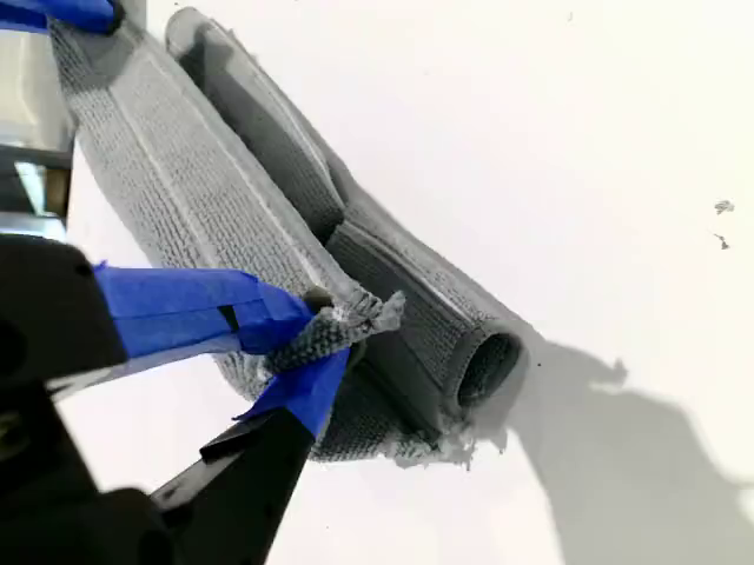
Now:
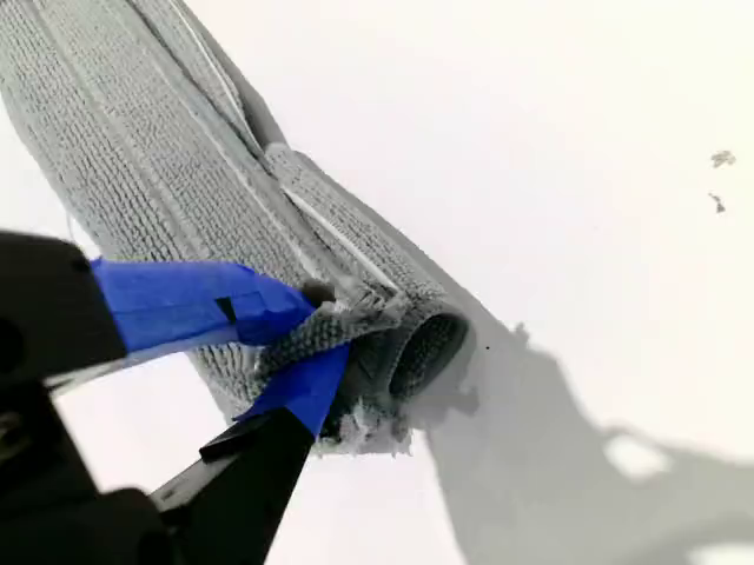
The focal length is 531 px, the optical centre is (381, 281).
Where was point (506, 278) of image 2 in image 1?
[554, 306]
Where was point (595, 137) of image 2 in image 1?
[622, 191]
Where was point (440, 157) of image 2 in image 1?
[496, 209]
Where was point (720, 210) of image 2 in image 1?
[724, 247]
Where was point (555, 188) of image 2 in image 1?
[592, 233]
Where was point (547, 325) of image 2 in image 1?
[590, 345]
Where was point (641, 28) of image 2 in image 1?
[654, 109]
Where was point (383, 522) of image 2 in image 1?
[452, 525]
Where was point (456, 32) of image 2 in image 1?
[508, 112]
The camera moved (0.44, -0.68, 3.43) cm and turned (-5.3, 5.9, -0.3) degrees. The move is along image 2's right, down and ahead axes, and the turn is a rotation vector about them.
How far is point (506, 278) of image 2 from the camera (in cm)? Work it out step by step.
Match in image 1: (554, 306)
Lens distortion: small
With the camera's turn undone = (554, 306) rotated by (5.3, -5.9, 0.3) degrees = (495, 258)
Shift in y = 258 - 278 = -20 px
Pixels from centre = 258 - 281 = -23 px
Depth = (focal length * move down - pixels from centre * move ahead) / shift = (531 * (-0.68) - (-23) * 3.43) / (-20) = (-361.08 - (-78.89)) / (-20) = -282.19 / (-20) = 14.1 cm
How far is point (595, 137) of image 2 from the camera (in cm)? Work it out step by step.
Match in image 1: (622, 191)
Lens distortion: small
With the camera's turn undone = (622, 191) rotated by (5.3, -5.9, 0.3) degrees = (563, 145)
Shift in x = 563 - 595 = -32 px
Pixels from centre = 563 - 381 = 182 px
Depth = (focal length * move right - pixels from centre * move ahead) / shift = (531 * 0.44 - 182 * 3.43) / (-32) = (233.64 - 624.26) / (-32) = -390.62 / (-32) = 12.2 cm
